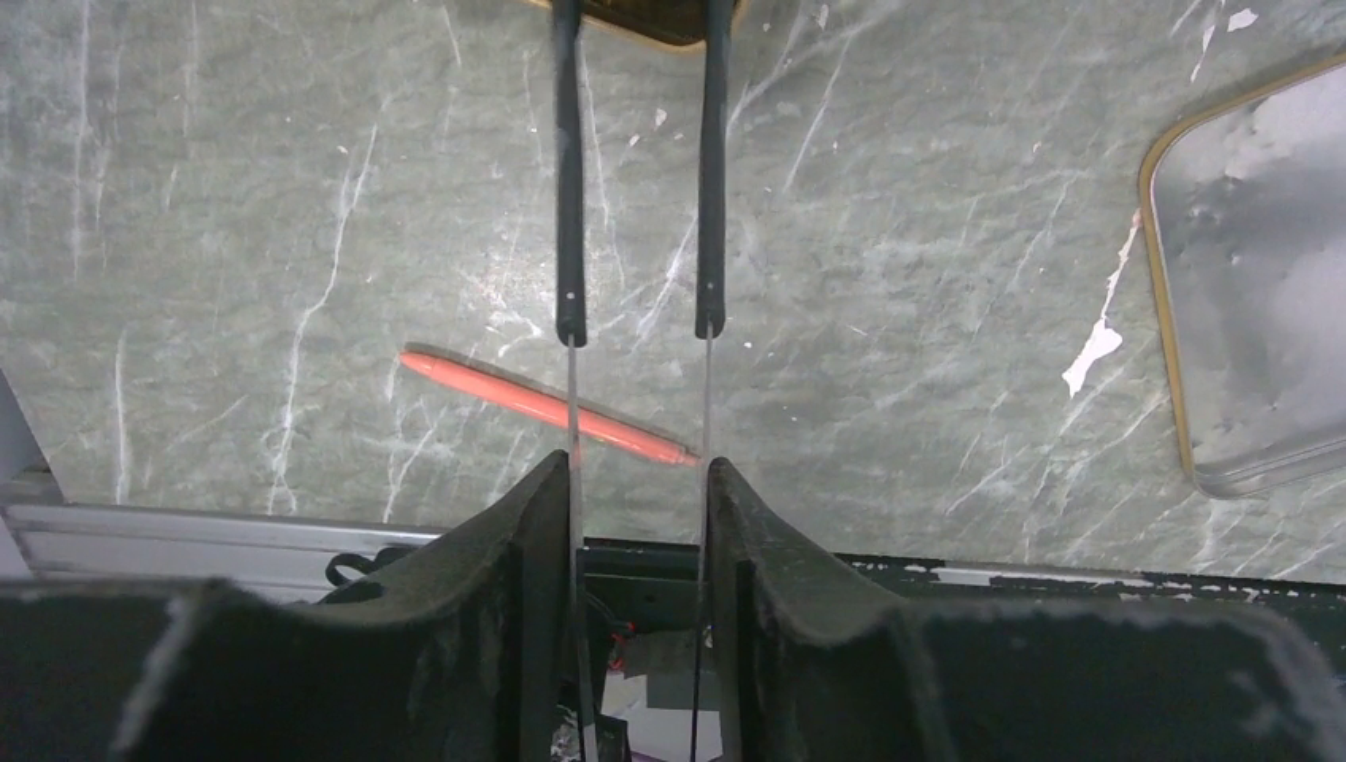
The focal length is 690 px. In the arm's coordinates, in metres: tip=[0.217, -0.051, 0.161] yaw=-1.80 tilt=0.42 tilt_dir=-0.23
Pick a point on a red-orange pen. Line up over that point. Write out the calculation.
Red-orange pen: pixel (497, 389)
Going straight down, the gripper lands at: (660, 262)
Offset right in the image ≈ -0.073 m
Offset up in the image ≈ -0.059 m
Image right, in the arm's axes = (cos(yaw), sin(yaw)) = (cos(-1.80), sin(-1.80)) = (-0.227, -0.974)
Image up, in the arm's axes = (-sin(yaw), cos(yaw)) = (0.974, -0.227)
Move = offset right × image right + offset up × image up = -0.073 × (-0.227, -0.974) + (-0.059) × (0.974, -0.227) = (-0.041, 0.084) m
Target = tip + move = (0.217, -0.051) + (-0.041, 0.084) = (0.176, 0.033) m
Length of the move = √((-0.041)² + 0.084²) = 0.093 m
Lined up already (within 0.02 m)? 0.093 ≥ 0.02, so no
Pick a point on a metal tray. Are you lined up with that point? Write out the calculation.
Metal tray: pixel (1245, 167)
Going straight down, the gripper lands at: (660, 262)
Offset right in the image ≈ 0.224 m
Offset up in the image ≈ 0.042 m
Image right, in the arm's axes = (cos(yaw), sin(yaw)) = (cos(-1.80), sin(-1.80)) = (-0.227, -0.974)
Image up, in the arm's axes = (-sin(yaw), cos(yaw)) = (0.974, -0.227)
Move = offset right × image right + offset up × image up = 0.224 × (-0.227, -0.974) + 0.042 × (0.974, -0.227) = (-0.010, -0.228) m
Target = tip + move = (0.217, -0.051) + (-0.010, -0.228) = (0.207, -0.279) m
Length of the move = √((-0.010)² + (-0.228)²) = 0.228 m
Lined up (within 0.02 m)? 0.228 ≥ 0.02, so no
